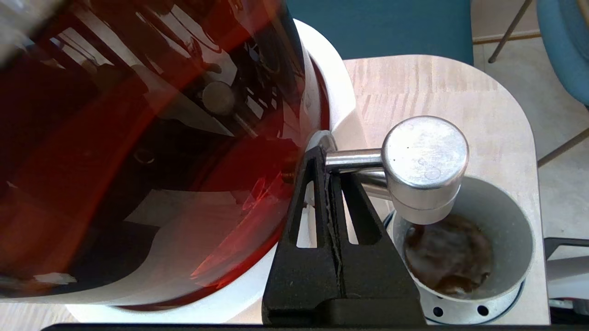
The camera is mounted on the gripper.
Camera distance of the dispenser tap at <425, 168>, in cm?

The depth of the dispenser tap at <425, 168> is 8.4 centimeters.

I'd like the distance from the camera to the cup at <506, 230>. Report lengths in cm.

Looking through the camera, the cup at <506, 230> is about 19.3 centimeters away.

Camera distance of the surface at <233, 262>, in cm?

In camera coordinates, the surface at <233, 262> has a depth of 12.3 centimeters.

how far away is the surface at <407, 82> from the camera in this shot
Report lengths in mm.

Measured from the camera, the surface at <407, 82> is 397 millimeters away.

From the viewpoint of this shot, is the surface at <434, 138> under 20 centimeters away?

yep

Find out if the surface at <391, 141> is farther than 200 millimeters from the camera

nope

